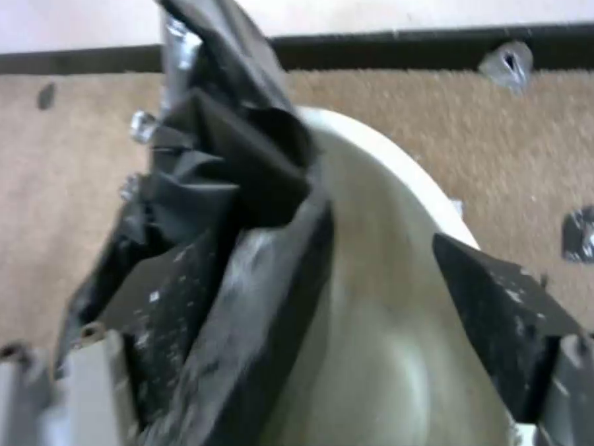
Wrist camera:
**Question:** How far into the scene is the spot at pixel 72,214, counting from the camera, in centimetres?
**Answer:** 67.4

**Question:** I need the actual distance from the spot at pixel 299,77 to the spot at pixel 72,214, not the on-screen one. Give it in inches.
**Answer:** 20.5

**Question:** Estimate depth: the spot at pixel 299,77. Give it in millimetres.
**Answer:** 566

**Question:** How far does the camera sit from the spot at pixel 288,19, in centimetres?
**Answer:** 49.6

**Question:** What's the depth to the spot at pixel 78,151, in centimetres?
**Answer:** 71.6

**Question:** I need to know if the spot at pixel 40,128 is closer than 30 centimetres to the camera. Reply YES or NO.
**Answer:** NO

